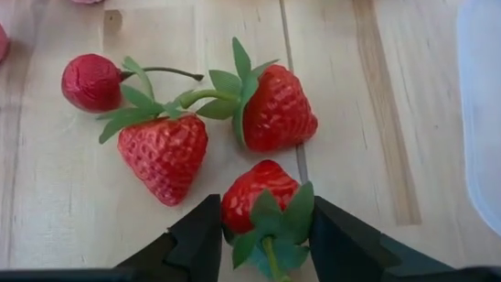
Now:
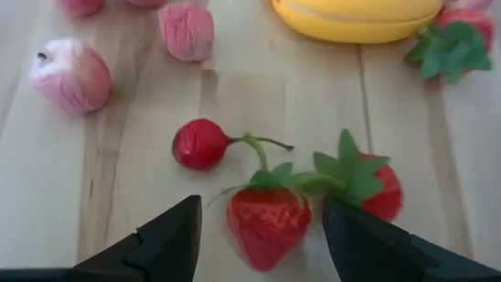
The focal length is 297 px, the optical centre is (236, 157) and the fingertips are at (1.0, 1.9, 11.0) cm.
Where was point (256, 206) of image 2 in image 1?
[140, 132]
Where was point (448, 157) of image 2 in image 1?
[380, 67]
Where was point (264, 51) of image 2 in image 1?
out of view
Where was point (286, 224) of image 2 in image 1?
[166, 144]
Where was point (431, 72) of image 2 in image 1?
out of view
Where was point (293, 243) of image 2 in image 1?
[189, 167]
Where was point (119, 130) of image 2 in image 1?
[20, 84]
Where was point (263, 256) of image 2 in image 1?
[163, 188]
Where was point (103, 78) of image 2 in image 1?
out of view
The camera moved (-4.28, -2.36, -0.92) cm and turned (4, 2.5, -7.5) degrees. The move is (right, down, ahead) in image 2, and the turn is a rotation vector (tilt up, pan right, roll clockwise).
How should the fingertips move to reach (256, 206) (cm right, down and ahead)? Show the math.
Same point in image 1: (140, 132)
Lens distortion: small
Without the rotation = (140, 132) rotated by (-4, -2.5, 7.5) degrees = (129, 139)
Disparity in x = 129 - 256 = -127 px
Pixels from centre = 129 - 236 = -107 px
Depth = (focal length × move right - pixels from centre × move ahead) / disparity = (297 × (-4.28) - (-107) × (-0.92)) / (-127) = (-1271.16 - 98.44) / (-127) = -1369.6 / (-127) = 10.8 cm
Right of the camera = (x - centre x) × depth / focal length = (256 - 236) × 10.8 / 297 = 0.7 cm
Down from the camera = (y - centre y) × depth / focal length = (206 - 157) × 10.8 / 297 = 1.8 cm
Offset = (right, down, depth) - fingertips = (0.7, 1.8, 10.8) - (1.0, 1.9, 11.0) = (-0.3, -0.1, -0.2) cm
Would closing now pinch that exact spot? yes
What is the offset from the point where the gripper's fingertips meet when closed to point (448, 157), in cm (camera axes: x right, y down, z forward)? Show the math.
Same point in image 1: (380, 67)
Lens distortion: small
Without the rotation = (380, 67) rotated by (-4, -2.5, 7.5) degrees = (371, 109)
Disparity in x = 371 - 448 = -77 px
Pixels from centre = 371 - 236 = 135 px
Depth = (focal length × move right - pixels from centre × move ahead) / disparity = (297 × (-4.28) - 135 × (-0.92)) / (-77) = (-1271.16 - (-124.2)) / (-77) = -1146.96 / (-77) = 14.9 cm
Right of the camera ≈ 10.8 cm
Down from the camera ≈ 0.0 cm
Offset = (right, down, depth) - fingertips = (10.8, 0.0, 14.9) - (1.0, 1.9, 11.0) = (9.8, -1.9, 3.9) cm
Would closing now pinch that exact spot? no
